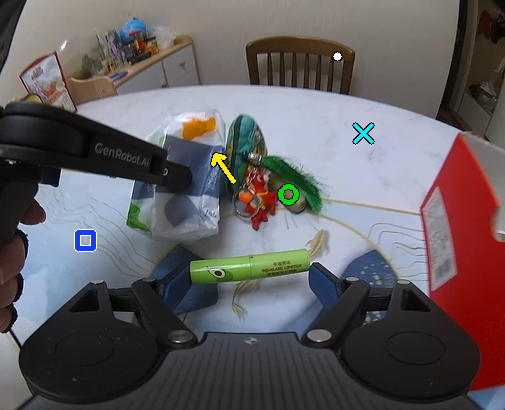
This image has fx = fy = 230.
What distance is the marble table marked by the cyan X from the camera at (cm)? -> around 32.2 cm
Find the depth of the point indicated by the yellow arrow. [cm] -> around 18.0 cm
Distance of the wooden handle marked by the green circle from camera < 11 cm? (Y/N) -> N
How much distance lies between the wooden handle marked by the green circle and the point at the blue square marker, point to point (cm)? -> around 24.0 cm
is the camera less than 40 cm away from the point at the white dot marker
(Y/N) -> N
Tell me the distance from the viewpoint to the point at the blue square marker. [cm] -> around 23.1 cm
